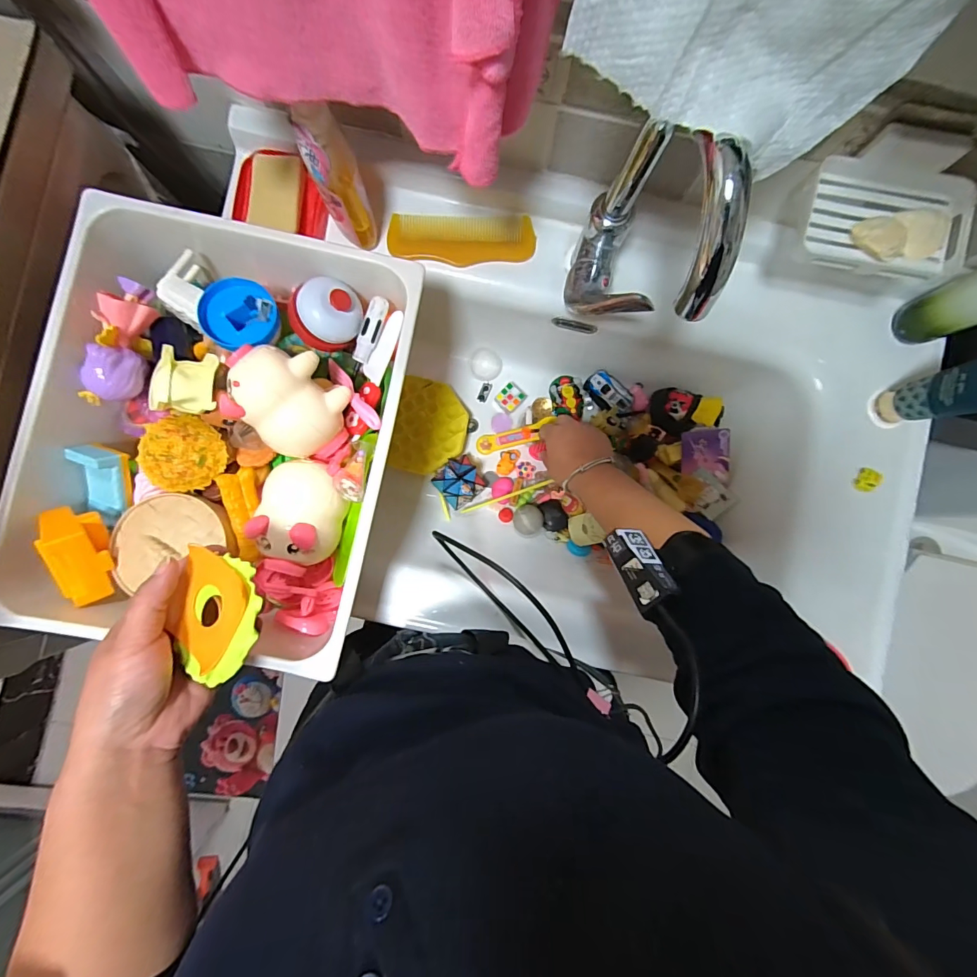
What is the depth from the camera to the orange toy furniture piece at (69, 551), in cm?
36.3
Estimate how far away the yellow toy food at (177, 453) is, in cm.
39.4
